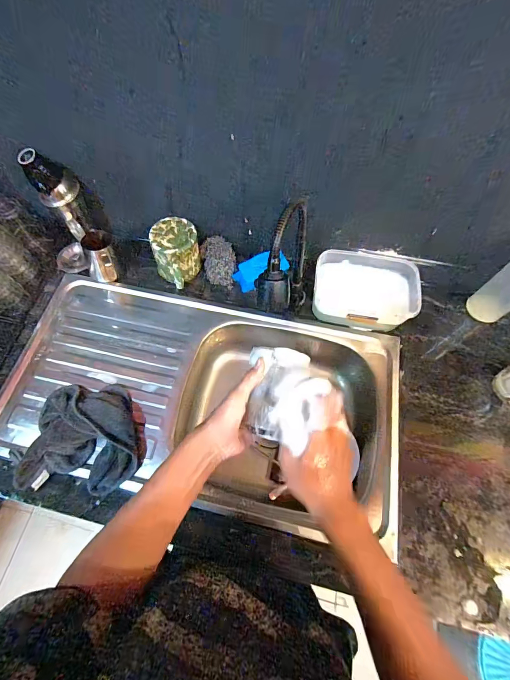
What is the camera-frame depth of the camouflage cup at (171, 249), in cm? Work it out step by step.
Edge pixels: (161, 218), (182, 289)
Actual span across the line of sight ≈ 16.1 cm
Apparent span = √((182 - 161)² + (289 - 218)²) = 74 px
Focal length ≈ 330 px
Depth = focal length · actual span / apparent span = 330 · 16.1 / 74 = 71.8 cm
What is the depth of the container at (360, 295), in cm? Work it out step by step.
Edge pixels: (312, 291), (421, 291)
Actual span across the line of sight ≈ 22.4 cm
Apparent span = 421 - 312 = 109 px
Depth = focal length · actual span / apparent span = 330 · 22.4 / 109 = 67.8 cm
